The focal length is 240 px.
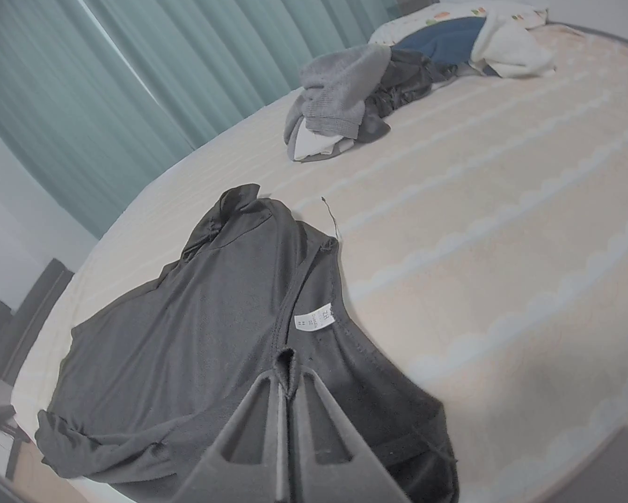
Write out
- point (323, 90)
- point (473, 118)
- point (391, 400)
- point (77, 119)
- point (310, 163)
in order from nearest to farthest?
point (391, 400) < point (473, 118) < point (323, 90) < point (310, 163) < point (77, 119)

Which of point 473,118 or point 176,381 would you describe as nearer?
point 176,381

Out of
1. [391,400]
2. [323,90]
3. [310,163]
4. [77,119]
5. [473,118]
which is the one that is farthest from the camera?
[77,119]

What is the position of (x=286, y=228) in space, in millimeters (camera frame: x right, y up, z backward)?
(-29, 24, -255)

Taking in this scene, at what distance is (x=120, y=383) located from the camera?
219mm

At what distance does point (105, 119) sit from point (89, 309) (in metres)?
1.653

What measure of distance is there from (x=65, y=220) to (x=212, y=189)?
96.00 inches

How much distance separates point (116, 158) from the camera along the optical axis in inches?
56.57

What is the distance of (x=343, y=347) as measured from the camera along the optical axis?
158 mm

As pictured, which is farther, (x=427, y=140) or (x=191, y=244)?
(x=191, y=244)

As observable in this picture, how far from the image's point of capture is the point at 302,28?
1.081m

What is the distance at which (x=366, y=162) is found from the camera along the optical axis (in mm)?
312

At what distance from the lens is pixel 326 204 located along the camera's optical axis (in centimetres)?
28.7

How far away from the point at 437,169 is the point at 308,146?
0.666 feet

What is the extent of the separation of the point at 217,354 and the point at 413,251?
19.2cm

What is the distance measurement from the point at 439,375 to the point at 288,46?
163.5 cm

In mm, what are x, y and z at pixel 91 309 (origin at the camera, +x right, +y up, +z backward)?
(-522, -144, -423)

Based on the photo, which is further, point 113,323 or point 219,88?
point 219,88

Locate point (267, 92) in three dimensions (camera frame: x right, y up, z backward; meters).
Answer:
(-0.268, 0.993, -1.325)

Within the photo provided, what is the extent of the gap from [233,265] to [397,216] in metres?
0.190

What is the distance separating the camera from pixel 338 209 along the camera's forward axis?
0.273m

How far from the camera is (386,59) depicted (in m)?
0.332

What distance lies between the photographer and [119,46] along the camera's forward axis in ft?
2.976
